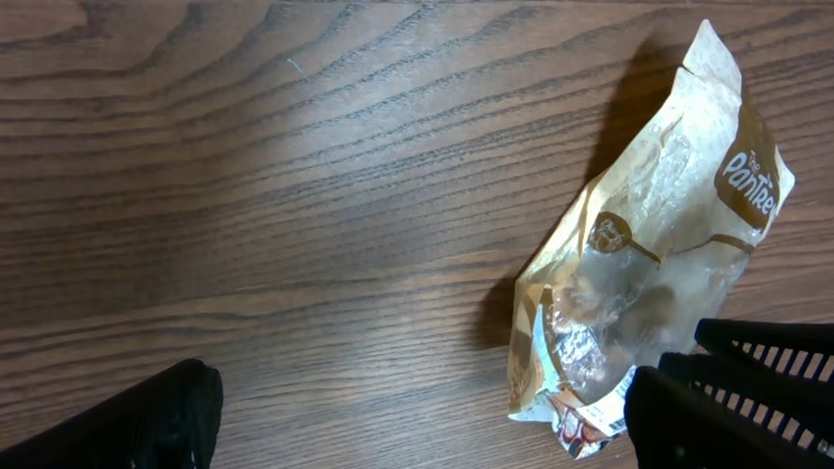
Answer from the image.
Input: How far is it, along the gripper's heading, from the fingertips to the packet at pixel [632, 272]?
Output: Close to 4.9 in.
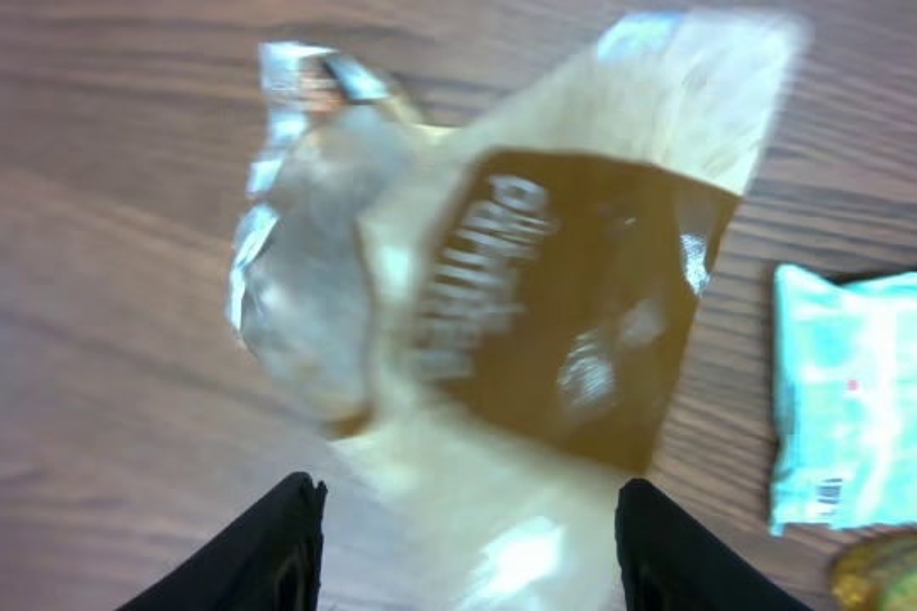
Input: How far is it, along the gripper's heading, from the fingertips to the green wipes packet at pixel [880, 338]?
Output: Close to 5.0 in.
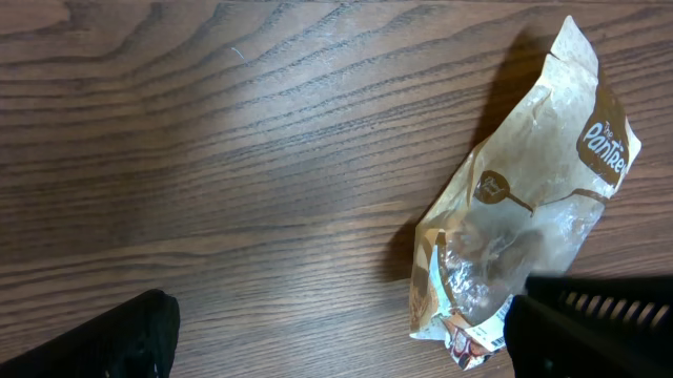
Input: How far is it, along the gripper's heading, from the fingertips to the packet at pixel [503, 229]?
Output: Close to 4.7 in.
